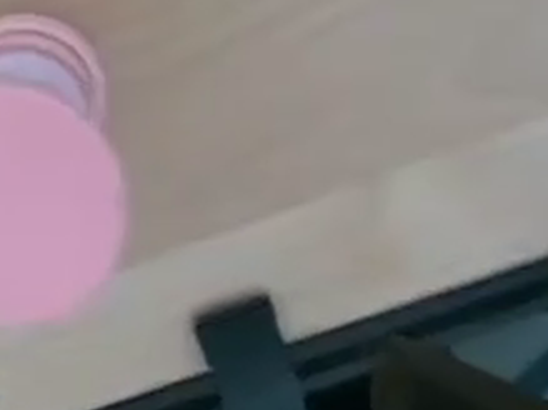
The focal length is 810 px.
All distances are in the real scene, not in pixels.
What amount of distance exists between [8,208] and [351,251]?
144 mm

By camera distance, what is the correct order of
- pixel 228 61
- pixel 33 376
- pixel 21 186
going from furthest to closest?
pixel 33 376
pixel 228 61
pixel 21 186

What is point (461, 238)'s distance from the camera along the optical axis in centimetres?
26.0

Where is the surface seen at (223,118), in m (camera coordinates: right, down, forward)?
(-0.015, -0.024, 0.233)

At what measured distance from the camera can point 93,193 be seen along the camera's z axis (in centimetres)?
12.9

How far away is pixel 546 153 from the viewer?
0.255 m

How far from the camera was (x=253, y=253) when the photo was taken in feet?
0.815

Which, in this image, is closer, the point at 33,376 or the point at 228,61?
the point at 228,61

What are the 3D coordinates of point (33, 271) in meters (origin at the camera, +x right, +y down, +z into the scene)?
(-0.040, 0.011, 0.130)

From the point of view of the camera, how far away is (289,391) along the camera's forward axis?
0.254 metres

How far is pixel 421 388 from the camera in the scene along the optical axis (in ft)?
0.323

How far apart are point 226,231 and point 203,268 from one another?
0.045ft

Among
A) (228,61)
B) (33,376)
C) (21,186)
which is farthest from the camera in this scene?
(33,376)

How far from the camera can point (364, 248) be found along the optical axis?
255 millimetres

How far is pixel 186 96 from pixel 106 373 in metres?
0.092

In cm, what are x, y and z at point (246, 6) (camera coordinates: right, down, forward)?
(-0.8, -5.4, 22.4)

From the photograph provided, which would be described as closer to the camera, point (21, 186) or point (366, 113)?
point (21, 186)

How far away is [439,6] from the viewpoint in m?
0.234

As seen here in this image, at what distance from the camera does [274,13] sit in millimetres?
226

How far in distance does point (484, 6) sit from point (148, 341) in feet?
0.445
